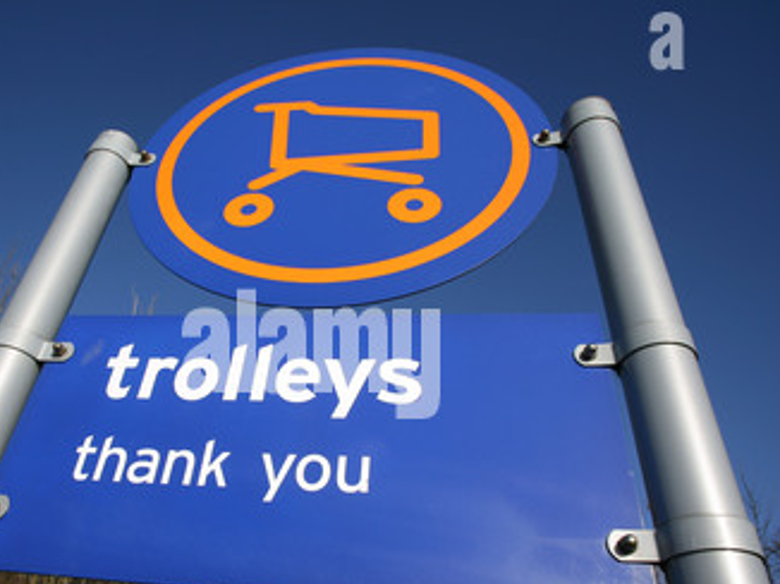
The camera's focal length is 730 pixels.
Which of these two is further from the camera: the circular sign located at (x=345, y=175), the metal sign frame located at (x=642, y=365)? circular sign
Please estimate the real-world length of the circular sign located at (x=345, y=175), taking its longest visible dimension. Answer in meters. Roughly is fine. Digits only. 0.61
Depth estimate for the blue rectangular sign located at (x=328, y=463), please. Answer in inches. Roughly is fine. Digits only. 30
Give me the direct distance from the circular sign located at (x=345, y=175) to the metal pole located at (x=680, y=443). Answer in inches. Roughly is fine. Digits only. 23
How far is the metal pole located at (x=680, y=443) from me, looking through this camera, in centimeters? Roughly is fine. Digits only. 66
